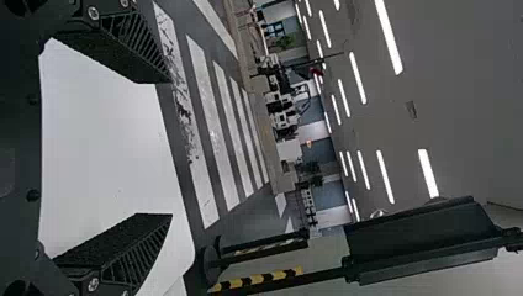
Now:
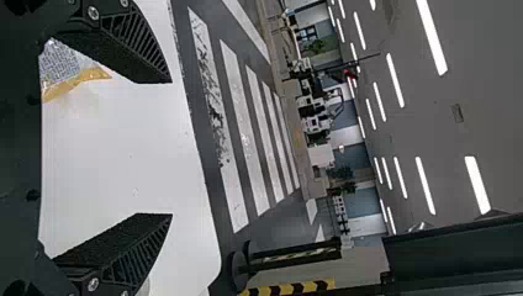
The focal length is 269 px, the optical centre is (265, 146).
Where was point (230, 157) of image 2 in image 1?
[199, 153]
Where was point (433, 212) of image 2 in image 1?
[392, 201]
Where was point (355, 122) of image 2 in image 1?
[322, 117]
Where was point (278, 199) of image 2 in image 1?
[247, 194]
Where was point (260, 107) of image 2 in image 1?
[229, 104]
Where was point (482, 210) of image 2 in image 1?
[433, 197]
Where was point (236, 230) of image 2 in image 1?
[206, 225]
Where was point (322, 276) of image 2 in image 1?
[291, 265]
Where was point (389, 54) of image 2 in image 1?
[352, 53]
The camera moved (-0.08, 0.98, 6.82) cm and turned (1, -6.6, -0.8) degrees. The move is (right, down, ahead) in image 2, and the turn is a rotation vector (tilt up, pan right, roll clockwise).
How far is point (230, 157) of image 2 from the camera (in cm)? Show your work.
In image 1: (199, 153)
Lens distortion: small
Without the rotation = (199, 153) rotated by (-1, 6.6, 0.8) degrees = (231, 157)
Parallax in x = 231 - 230 = 1 px, too small to triangulate
Estimated depth ≈ 277.1 cm
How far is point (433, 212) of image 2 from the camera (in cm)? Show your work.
In image 1: (392, 201)
Lens distortion: small
Without the rotation = (392, 201) rotated by (-1, 6.6, 0.8) degrees = (432, 212)
Parallax in x = 432 - 433 = -1 px, too small to triangulate
Estimated depth ≈ 560.3 cm
